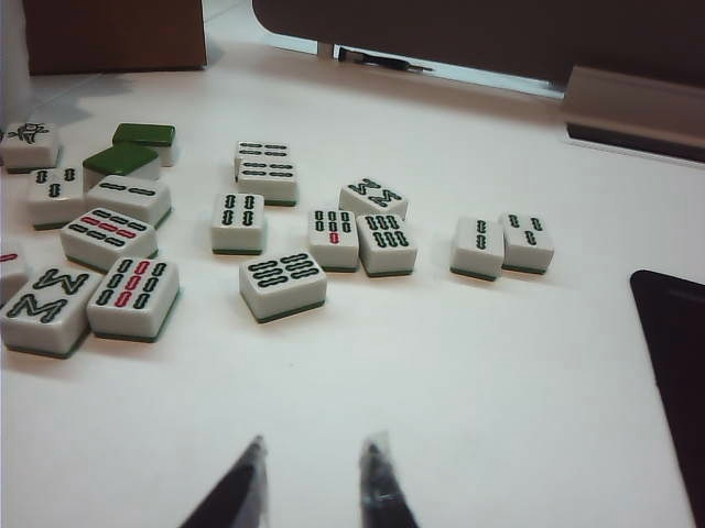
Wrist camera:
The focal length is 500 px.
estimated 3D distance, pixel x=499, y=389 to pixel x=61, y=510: 207 mm
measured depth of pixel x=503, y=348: 295 mm
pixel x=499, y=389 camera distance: 269 mm
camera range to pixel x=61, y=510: 193 mm
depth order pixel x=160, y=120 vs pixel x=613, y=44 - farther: pixel x=613, y=44
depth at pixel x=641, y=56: 624 mm
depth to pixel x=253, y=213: 339 mm
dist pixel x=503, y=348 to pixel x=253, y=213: 183 mm
